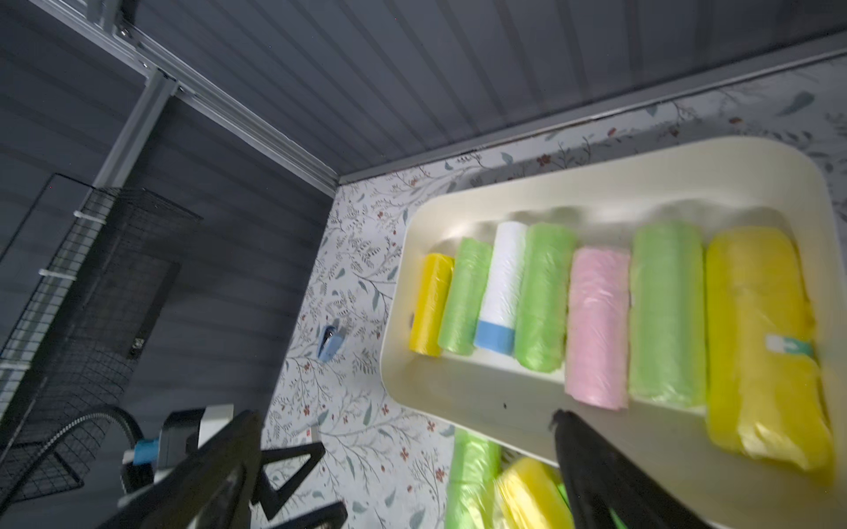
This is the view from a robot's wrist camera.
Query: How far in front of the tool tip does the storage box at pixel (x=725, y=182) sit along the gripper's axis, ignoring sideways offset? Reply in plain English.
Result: 19.5 cm ahead.
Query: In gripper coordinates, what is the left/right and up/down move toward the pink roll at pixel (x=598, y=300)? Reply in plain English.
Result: The alignment correction needed for the pink roll at pixel (x=598, y=300) in the tool frame is 17.2 cm right and 6.6 cm down.
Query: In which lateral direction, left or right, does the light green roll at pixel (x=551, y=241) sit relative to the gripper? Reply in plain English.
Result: Pretty sure it's right.
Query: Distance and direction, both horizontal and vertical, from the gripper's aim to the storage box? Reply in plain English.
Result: Move 26.8 cm right and 2.9 cm up to align with the storage box.
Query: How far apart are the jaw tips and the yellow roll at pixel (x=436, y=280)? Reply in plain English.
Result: The fingertips are 31.2 cm from the yellow roll at pixel (x=436, y=280).
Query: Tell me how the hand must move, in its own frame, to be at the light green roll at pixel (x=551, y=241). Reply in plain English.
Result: The hand-frame displacement from the fingertips to the light green roll at pixel (x=551, y=241) is 14.6 cm right, 3.5 cm down and 22.6 cm forward.
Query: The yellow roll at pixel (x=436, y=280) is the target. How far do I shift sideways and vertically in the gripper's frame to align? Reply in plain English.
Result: To line the gripper up with the yellow roll at pixel (x=436, y=280) in its own frame, it should move 3.3 cm right and 11.6 cm down.
